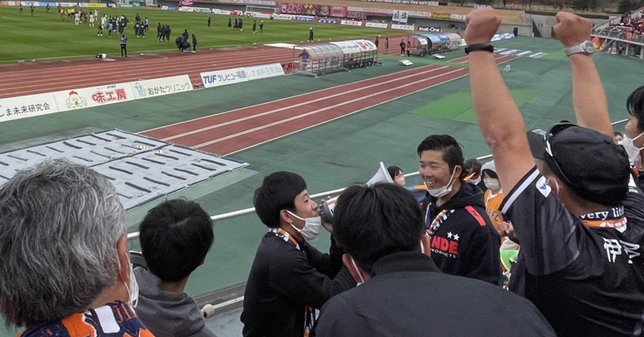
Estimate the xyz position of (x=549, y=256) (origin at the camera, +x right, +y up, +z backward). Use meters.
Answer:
(0.74, -0.30, -2.29)

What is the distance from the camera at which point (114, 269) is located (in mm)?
1609

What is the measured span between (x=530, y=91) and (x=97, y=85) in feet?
62.1

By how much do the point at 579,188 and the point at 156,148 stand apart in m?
14.5

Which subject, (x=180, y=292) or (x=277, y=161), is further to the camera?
(x=277, y=161)

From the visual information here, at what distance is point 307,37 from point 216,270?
4711 centimetres

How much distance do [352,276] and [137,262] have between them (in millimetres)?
1053

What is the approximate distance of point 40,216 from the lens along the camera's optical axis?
157 centimetres

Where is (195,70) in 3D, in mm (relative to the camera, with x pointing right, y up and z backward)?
(-6236, 4790, -31460)

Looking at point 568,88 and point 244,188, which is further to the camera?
point 568,88

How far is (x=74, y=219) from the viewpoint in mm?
1578

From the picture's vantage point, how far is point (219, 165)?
15.3m

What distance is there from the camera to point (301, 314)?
345 cm

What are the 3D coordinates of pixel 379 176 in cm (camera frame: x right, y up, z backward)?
(32, -5, -392)

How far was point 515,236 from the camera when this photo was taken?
242 cm

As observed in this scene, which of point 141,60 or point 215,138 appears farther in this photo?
point 141,60

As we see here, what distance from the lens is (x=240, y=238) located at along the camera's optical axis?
6.84 meters

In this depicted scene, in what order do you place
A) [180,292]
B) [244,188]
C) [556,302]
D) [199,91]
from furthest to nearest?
[199,91] → [244,188] → [180,292] → [556,302]

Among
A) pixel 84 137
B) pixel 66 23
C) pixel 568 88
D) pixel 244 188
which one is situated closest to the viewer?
pixel 244 188

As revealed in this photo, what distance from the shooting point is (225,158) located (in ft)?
52.3

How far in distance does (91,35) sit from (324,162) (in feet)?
99.5

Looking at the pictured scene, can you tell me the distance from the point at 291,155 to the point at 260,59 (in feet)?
69.3

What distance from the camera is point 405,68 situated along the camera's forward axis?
3591 cm
